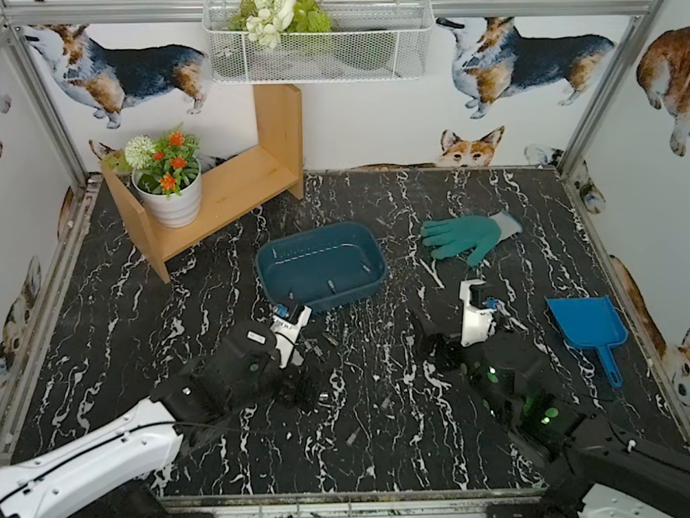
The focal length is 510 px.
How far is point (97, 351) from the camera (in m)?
0.957
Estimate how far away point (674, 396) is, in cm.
94.3
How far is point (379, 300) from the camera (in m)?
1.019
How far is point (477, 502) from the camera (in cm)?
79.0
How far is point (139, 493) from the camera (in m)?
0.677
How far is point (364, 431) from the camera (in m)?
0.855
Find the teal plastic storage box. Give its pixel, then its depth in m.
(301, 271), 1.076 m
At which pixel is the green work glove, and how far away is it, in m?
(480, 235), 1.104 m
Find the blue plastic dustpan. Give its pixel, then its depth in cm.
(594, 321), 97.4 cm
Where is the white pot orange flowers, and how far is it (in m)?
(166, 177), 0.945 m
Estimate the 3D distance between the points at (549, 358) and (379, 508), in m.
0.412
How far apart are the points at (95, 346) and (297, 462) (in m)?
0.430
